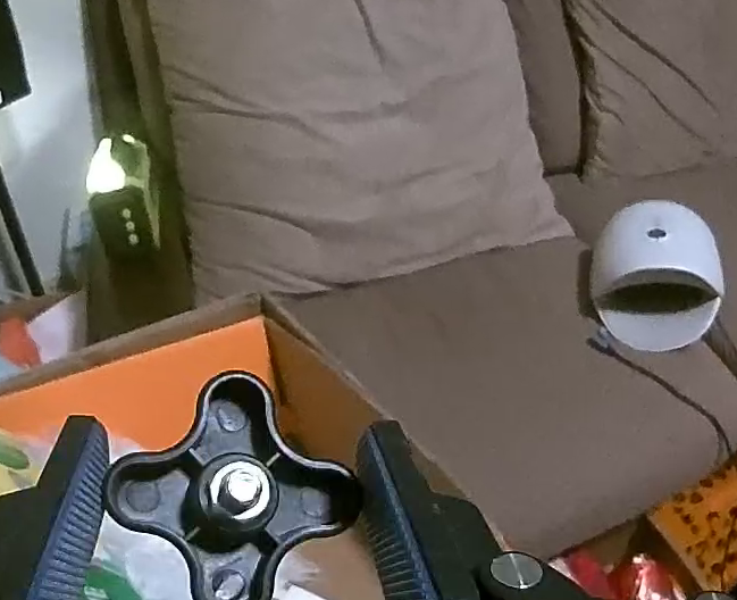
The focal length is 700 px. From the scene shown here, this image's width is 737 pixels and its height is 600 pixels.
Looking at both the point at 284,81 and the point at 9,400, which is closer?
the point at 9,400

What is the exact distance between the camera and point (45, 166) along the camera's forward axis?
111.4 cm

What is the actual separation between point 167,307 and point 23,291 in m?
0.725

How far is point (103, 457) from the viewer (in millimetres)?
111

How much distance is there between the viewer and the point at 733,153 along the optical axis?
1160mm

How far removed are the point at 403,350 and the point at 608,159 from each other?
21.94 inches

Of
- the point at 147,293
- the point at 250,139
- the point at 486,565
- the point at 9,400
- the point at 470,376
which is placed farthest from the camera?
the point at 250,139

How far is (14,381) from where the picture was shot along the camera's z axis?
405mm

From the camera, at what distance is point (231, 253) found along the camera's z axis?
0.863 metres

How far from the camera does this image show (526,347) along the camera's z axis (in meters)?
0.786

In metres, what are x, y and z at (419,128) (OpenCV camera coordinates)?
(0.073, -0.230, 0.932)

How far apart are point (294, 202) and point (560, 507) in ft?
1.595

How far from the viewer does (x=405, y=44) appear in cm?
93.1

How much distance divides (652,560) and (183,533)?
0.831 metres

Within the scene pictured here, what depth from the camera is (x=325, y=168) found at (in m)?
0.885

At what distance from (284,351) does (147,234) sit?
290mm

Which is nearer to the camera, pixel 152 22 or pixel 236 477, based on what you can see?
pixel 236 477

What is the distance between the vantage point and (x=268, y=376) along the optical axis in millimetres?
477

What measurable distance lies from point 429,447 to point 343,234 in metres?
0.326

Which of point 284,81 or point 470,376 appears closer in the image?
point 470,376

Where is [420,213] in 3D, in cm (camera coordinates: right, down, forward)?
(7.1, -11.4, 92.6)

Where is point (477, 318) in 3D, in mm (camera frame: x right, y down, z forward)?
(132, 23, 840)

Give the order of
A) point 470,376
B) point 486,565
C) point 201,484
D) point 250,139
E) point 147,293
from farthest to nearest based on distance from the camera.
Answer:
1. point 250,139
2. point 470,376
3. point 147,293
4. point 201,484
5. point 486,565
